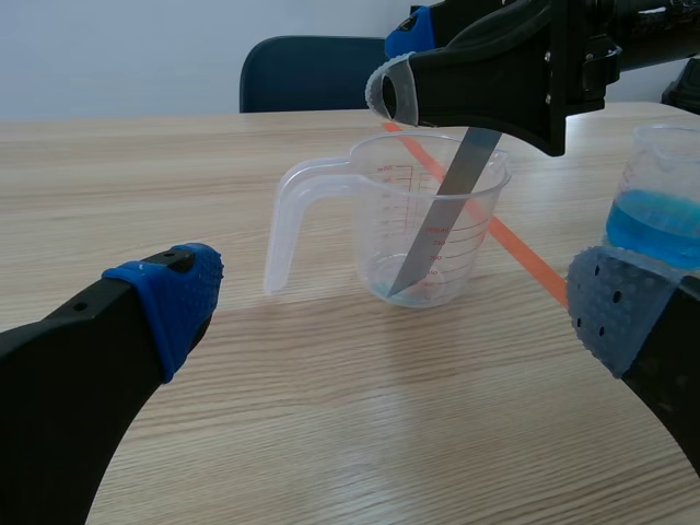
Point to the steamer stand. not in view
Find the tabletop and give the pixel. (329,439)
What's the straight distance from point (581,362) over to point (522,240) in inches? 5.3 in
